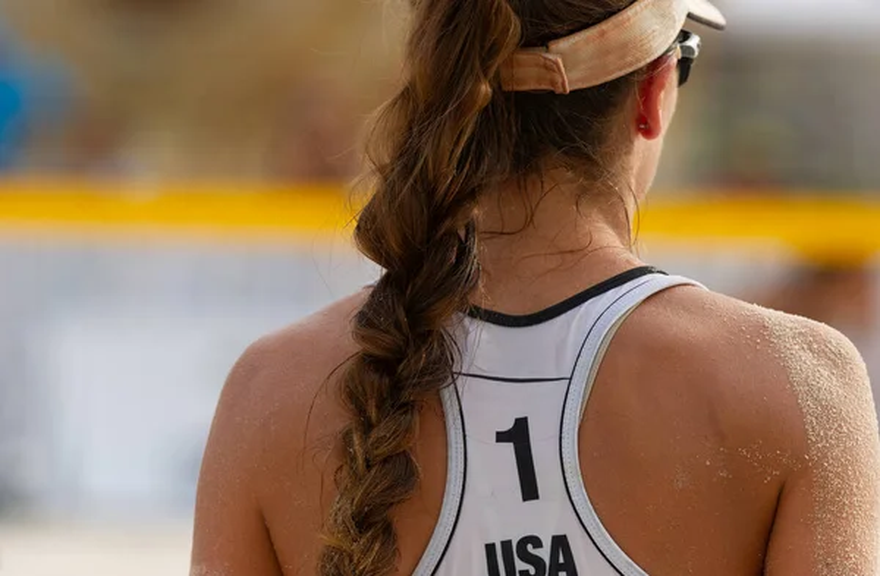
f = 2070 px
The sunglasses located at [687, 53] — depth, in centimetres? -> 147.1
